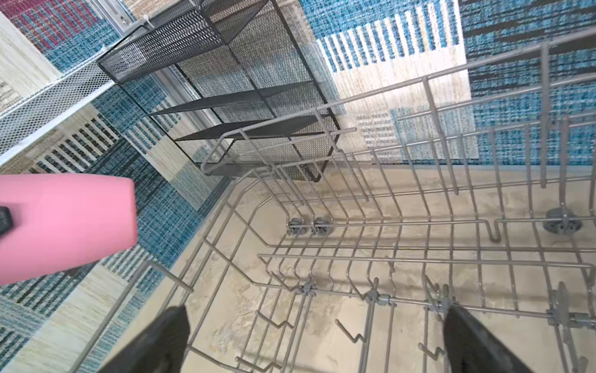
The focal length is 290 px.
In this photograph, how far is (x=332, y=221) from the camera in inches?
20.79

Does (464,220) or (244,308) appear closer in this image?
(464,220)

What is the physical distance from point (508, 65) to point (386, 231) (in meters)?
0.278

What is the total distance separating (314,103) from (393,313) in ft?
1.155

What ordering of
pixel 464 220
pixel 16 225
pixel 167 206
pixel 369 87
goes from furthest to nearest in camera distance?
pixel 167 206, pixel 369 87, pixel 464 220, pixel 16 225

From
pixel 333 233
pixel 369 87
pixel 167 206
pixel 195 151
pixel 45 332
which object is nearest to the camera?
pixel 369 87

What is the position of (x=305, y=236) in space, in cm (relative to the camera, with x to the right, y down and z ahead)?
(1.5, 8.4, 54.6)

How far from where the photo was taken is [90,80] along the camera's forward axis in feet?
1.911

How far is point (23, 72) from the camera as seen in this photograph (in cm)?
53.9

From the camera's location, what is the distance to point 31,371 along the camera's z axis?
592mm

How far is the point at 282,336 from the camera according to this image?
0.438 meters

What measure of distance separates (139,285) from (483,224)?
72.0 centimetres

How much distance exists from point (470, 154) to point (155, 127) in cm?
68.8

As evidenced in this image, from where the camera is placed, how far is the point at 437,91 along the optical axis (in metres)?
0.429

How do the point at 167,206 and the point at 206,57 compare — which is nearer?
the point at 206,57

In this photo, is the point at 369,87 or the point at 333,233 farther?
the point at 333,233

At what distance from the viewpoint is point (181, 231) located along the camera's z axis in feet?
2.587

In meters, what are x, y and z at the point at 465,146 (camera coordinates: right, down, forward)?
(0.285, -0.064, 0.472)

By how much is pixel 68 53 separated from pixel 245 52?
1.143 feet

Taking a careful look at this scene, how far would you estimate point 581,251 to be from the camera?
0.321 metres

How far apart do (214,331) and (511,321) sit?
0.429 m

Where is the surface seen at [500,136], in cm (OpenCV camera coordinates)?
(31.7, -7.4, 43.1)

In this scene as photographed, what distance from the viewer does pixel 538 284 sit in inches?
12.72
